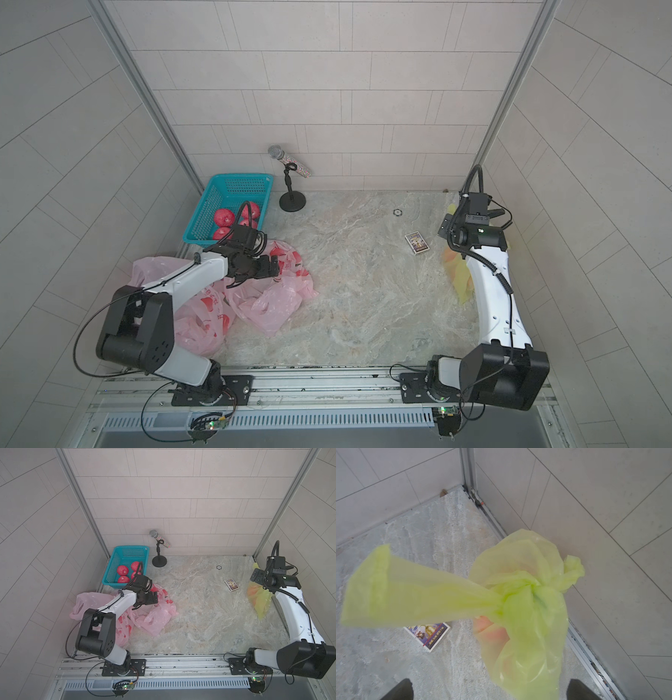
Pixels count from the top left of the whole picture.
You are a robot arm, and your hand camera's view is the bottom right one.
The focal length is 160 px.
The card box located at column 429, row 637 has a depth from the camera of 32 centimetres.
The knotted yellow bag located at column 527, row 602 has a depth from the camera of 14 centimetres.
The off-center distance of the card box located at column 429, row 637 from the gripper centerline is 12 centimetres to the left.
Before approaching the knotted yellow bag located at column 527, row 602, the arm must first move 3 centimetres to the right and 2 centimetres up.
